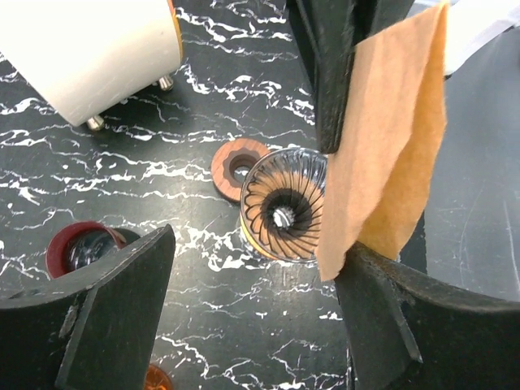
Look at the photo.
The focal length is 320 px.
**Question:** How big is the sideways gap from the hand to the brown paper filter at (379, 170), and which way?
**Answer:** Looks like 3.9 centimeters right.

